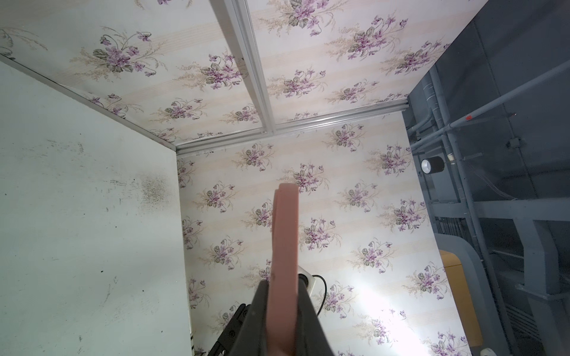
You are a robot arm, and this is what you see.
closest to cam between the surface at (385, 184) and the surface at (96, 148)?
[A] the surface at (96, 148)
[B] the surface at (385, 184)
A
For this image, determine the depth of the surface at (367, 89).
[A] 70.7 cm
[B] 34.8 cm
A
Work out how far the surface at (264, 88) is from the camera's viewpoint.
[A] 26.5 cm
[B] 50.5 cm
B
What distance is the surface at (348, 251) from the camera at?
[A] 77.9 cm
[B] 165.6 cm
[C] 36.6 cm
A
From this vantage point, how far off is the surface at (372, 210)?
[A] 135.2 cm
[B] 79.7 cm
B
Estimate the camera's range to the surface at (514, 177).
[A] 308.7 cm
[B] 216.5 cm
B
Determine the distance from the surface at (96, 148) to the surface at (348, 251).
[A] 43.6 cm
[B] 82.4 cm
B
